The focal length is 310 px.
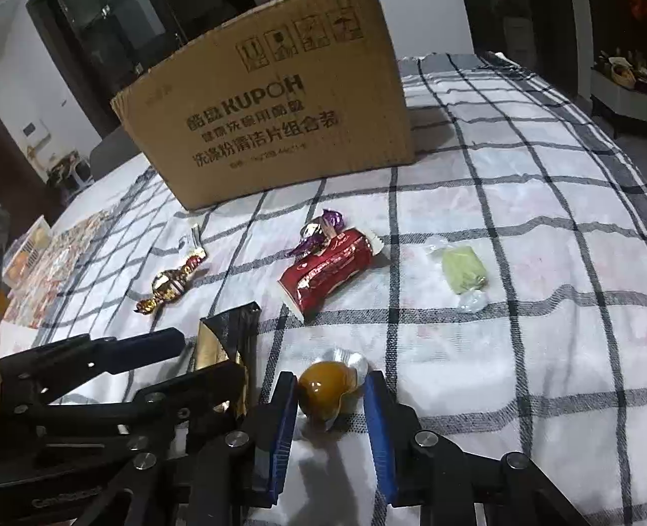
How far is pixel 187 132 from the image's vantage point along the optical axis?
0.753 ft

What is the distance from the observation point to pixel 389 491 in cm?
6.0

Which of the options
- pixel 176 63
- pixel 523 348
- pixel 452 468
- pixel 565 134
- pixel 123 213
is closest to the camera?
pixel 452 468

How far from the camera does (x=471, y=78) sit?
0.350 m

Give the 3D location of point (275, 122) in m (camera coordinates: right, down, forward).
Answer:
(-0.037, -0.107, 0.218)

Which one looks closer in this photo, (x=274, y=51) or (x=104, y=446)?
(x=104, y=446)

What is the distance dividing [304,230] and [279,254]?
0.078 feet

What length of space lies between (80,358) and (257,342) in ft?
0.341

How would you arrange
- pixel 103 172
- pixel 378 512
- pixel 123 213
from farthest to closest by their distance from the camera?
pixel 103 172 → pixel 123 213 → pixel 378 512

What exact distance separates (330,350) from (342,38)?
0.614 feet

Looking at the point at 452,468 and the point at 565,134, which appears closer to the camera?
the point at 452,468

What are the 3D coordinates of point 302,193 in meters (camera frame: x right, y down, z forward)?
(-0.017, -0.058, 0.254)

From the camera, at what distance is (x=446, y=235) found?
0.568ft

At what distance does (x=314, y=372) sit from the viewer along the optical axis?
0.122 metres

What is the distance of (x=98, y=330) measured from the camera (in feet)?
0.787

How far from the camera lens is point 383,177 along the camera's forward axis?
233mm

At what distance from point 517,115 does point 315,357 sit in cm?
30.0

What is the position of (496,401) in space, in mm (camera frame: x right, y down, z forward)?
(71, 55, 103)

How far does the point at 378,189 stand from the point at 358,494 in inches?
7.65

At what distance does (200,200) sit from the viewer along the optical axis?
293 mm

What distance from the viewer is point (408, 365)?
0.129 metres

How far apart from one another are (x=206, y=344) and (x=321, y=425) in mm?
83

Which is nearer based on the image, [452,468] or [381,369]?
[452,468]
